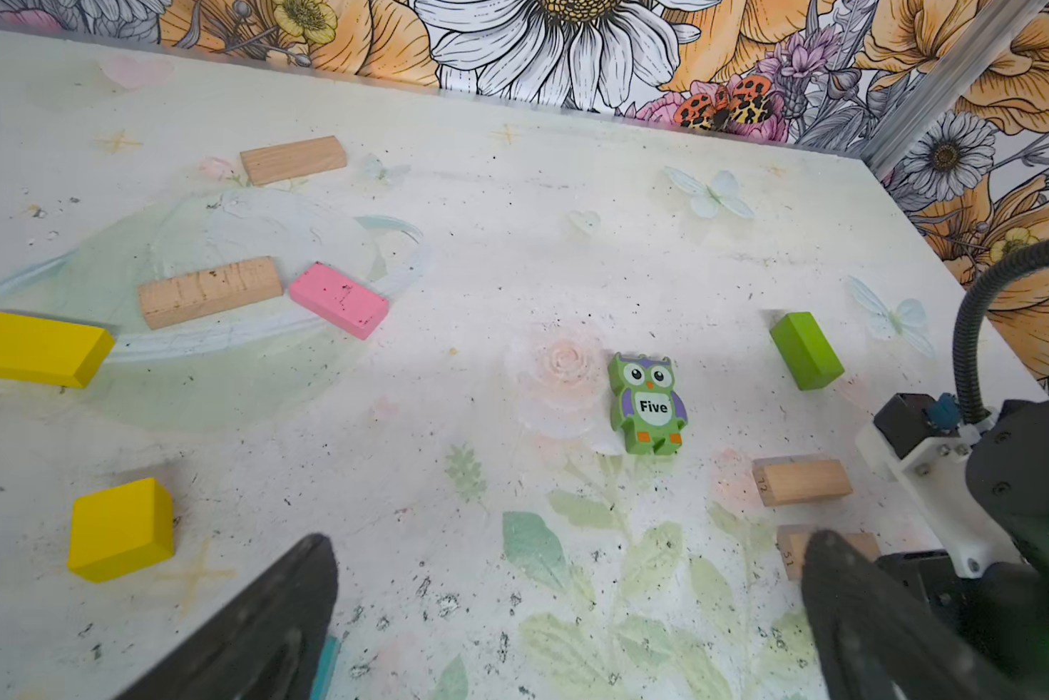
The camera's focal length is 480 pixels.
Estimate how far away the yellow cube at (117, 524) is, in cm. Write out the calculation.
True size ~ 3.9 cm
Endpoints: (107, 489), (131, 572)
Apparent size = sqrt((131 - 107)**2 + (572 - 489)**2) = 86 px
Depth = focal length * true size / apparent size = 480 * 3.9 / 86 = 21.8 cm
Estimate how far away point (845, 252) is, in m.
0.593
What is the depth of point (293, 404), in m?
0.302
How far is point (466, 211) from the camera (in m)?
0.446
